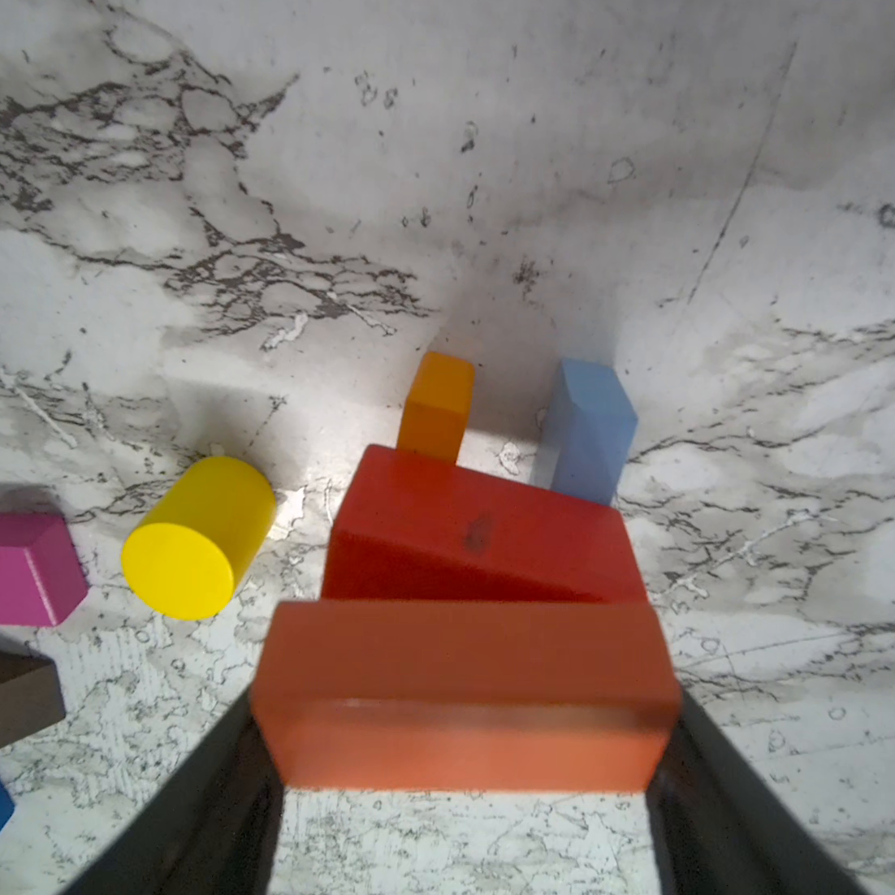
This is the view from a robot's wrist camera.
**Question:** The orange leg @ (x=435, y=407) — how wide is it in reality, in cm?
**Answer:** Something like 1.4 centimeters.

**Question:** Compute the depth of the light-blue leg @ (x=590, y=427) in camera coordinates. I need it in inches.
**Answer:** About 4.7 inches from the camera.

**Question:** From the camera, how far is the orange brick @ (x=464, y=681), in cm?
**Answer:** 7.5 centimeters or so.

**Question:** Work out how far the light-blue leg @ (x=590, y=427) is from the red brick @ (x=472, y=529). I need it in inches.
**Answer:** ~1.3 inches

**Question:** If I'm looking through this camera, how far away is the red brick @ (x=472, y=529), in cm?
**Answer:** I'd estimate 10.5 centimeters.

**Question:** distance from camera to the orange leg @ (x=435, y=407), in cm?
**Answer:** About 11.9 centimeters from the camera.

